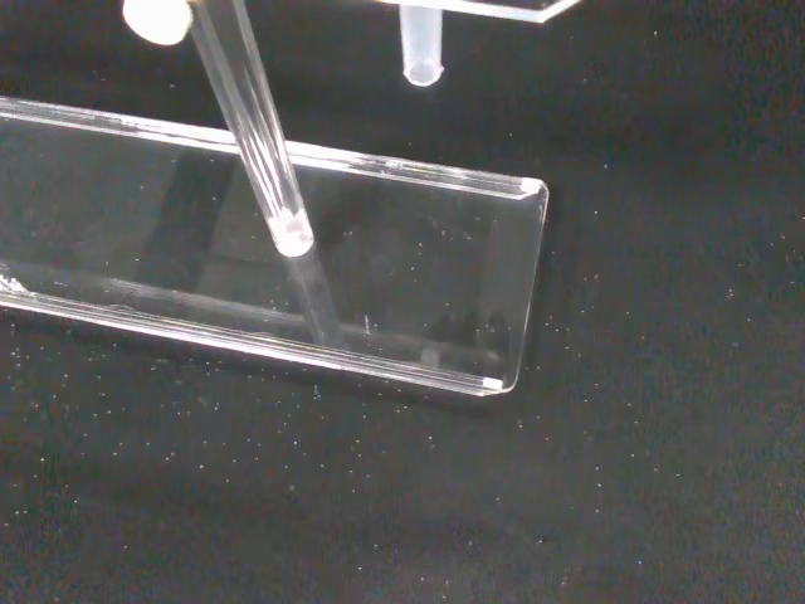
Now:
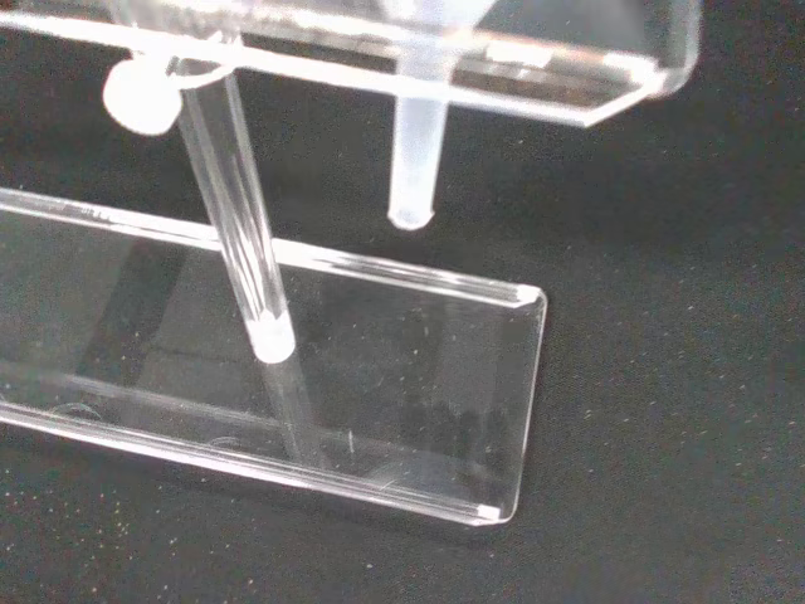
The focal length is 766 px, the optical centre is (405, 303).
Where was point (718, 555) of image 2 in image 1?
out of view
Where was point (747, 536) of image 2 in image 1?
out of view
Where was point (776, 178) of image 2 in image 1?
out of view
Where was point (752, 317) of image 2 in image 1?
out of view
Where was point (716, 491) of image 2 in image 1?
out of view
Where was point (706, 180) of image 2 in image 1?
out of view
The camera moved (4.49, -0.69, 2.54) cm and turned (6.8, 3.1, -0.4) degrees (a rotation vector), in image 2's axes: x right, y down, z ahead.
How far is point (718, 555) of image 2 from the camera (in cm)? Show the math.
Same point in image 1: out of view, so can't triangulate
Depth ≈ 25.9 cm
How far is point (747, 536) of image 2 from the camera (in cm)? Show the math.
Same point in image 1: out of view, so can't triangulate
Depth ≈ 26.2 cm
